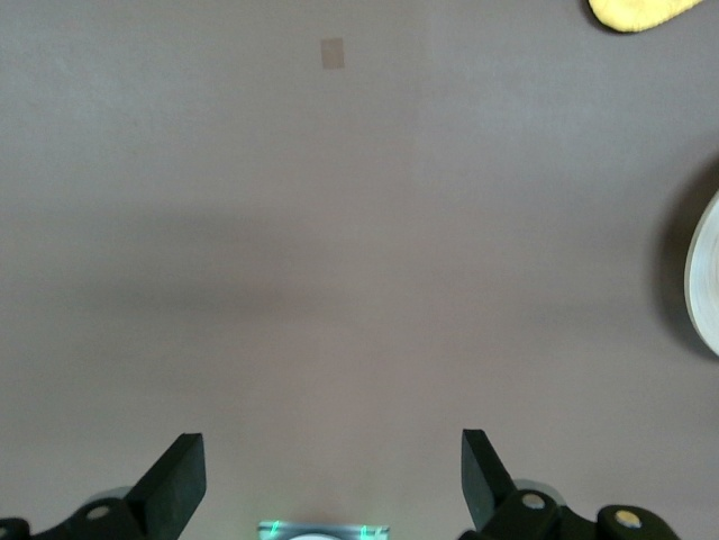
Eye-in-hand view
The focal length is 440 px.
Say the depth of pixel (x=527, y=54). Measure in centimeters. Leave out the unit. 46.0
Report the depth value at pixel (x=20, y=448). Measure in centimeters. Leave out the unit. 60.1
Compute the depth of pixel (x=618, y=414) in camera coordinates. Measure in centimeters. Leave out the unit. 58.2
which one closer to camera, pixel (x=473, y=68) or pixel (x=487, y=287)? pixel (x=473, y=68)
Camera-to-pixel (x=130, y=221) range? Measure in centimeters. Leave out the unit. 51.1
What is the distance between pixel (x=473, y=68) and pixel (x=487, y=287), measured point to point? Measure in centimeters. Leave out the unit. 24.9
how far between pixel (x=153, y=277) and pixel (x=130, y=221)
Measure in centimeters. Leave out the unit. 7.1
